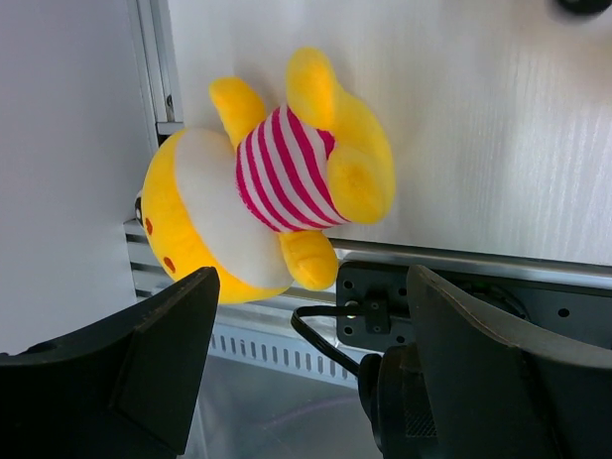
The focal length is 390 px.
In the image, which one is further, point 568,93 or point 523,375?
point 568,93

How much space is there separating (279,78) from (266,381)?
26.8 cm

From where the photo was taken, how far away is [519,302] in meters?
0.251

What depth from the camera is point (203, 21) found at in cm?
27.4

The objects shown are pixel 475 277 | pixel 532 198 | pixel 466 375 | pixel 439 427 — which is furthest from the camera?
pixel 475 277

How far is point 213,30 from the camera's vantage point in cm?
27.3

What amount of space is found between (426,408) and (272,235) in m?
0.131

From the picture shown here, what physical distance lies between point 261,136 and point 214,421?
0.333m

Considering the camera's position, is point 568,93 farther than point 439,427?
Yes

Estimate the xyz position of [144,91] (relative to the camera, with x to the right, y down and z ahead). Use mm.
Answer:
(-143, -122, 340)

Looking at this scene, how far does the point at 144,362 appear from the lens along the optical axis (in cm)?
8.7

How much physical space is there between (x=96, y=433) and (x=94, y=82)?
0.328m

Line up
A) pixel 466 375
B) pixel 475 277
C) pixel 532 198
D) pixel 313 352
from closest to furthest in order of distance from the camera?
pixel 466 375 → pixel 532 198 → pixel 475 277 → pixel 313 352

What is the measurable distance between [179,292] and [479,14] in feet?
0.715

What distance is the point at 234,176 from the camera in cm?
23.5

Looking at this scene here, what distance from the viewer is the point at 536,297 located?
0.249m

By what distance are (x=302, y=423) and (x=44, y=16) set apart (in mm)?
398

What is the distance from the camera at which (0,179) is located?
0.874 ft

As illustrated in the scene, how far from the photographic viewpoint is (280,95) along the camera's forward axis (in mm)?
270

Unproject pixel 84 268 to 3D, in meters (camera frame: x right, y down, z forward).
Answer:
(-0.193, 0.034, 0.337)

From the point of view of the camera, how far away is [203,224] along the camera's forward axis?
229 millimetres

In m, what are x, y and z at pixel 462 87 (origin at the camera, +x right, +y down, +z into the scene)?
(0.093, -0.085, 0.228)

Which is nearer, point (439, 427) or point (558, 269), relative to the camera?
point (439, 427)
